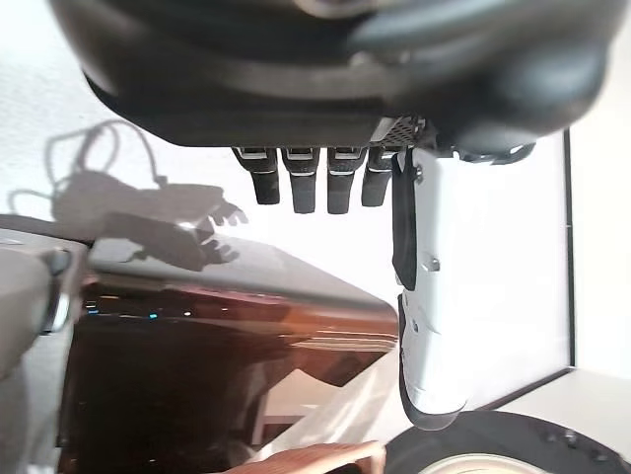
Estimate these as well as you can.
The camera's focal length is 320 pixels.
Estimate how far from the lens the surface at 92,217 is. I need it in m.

0.476 m.

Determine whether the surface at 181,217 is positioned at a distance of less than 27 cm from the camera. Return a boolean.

False

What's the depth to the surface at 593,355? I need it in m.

1.348 m.

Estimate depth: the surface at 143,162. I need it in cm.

51.6 cm.

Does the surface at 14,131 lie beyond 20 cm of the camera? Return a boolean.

True

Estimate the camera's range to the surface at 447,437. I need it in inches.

18.8 in.

